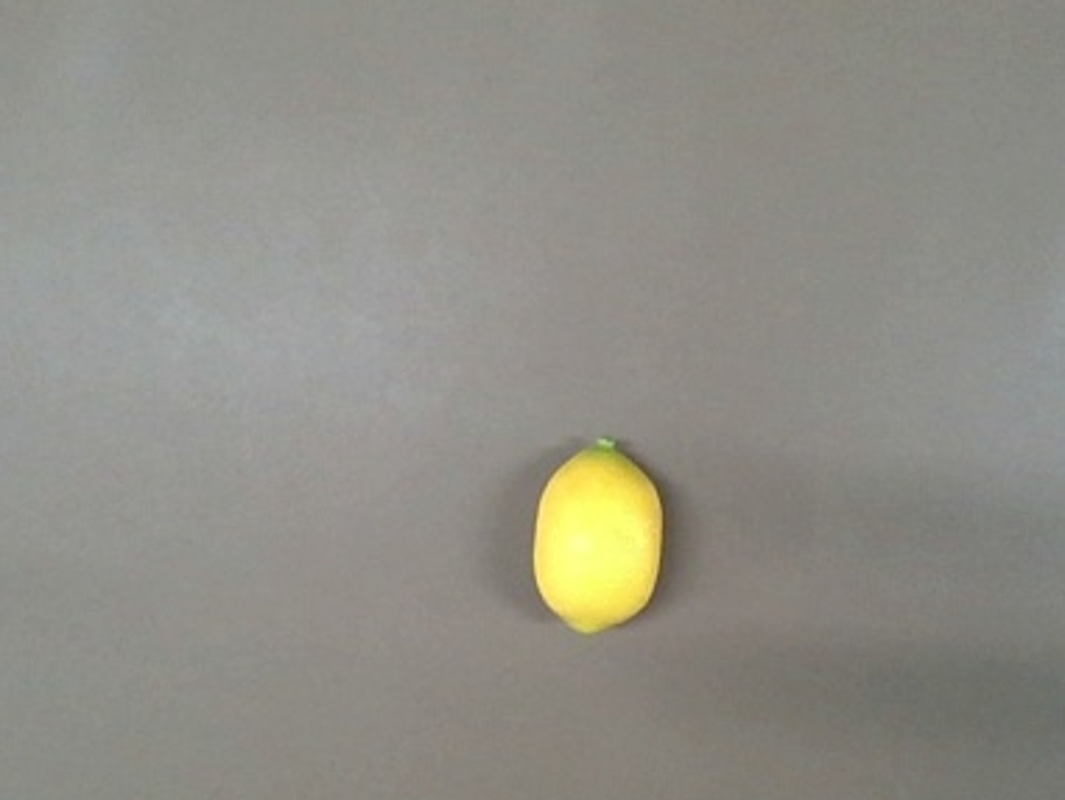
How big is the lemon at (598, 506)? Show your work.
Actual span ≈ 9.1 cm
Edge pixels: (598, 440), (598, 630)
Span in the image = 630 - 440 = 190 px
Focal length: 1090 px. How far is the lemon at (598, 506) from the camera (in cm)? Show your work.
Distance from the camera = focal length * actual span / span in the image = 1090 * 9.1 / 190 = 52.2 cm
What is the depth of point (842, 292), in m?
0.541
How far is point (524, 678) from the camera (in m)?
0.568
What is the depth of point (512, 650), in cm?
56.8
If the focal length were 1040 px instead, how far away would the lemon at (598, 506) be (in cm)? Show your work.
Distance from the camera = focal length * actual span / span in the image = 1040 * 9.1 / 190 = 49.8 cm
